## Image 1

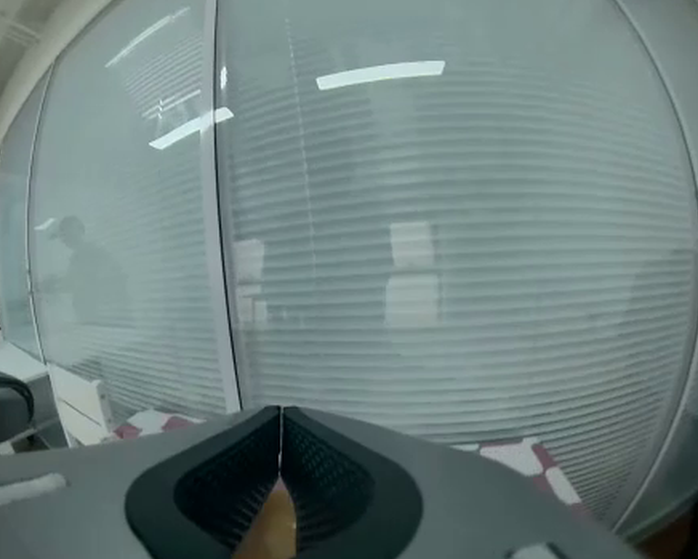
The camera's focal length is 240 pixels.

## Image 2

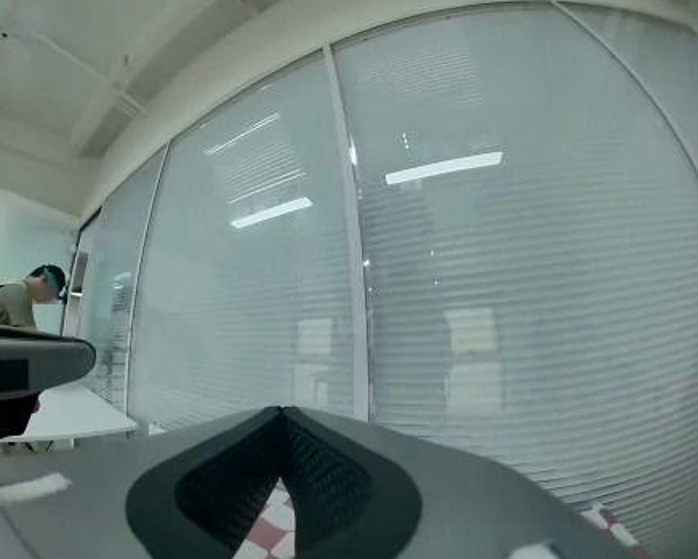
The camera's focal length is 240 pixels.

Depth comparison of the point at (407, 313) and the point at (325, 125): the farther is the point at (325, 125).
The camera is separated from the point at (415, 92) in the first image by 35 centimetres.
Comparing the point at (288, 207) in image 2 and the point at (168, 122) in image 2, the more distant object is the point at (168, 122) in image 2.
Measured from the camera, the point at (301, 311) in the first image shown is 39 centimetres away.
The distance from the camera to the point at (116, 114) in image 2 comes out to 147 centimetres.
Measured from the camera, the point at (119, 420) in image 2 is 60 centimetres away.
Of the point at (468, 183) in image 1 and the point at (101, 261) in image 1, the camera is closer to the point at (468, 183) in image 1.
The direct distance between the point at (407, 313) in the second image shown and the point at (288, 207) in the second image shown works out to 44 centimetres.
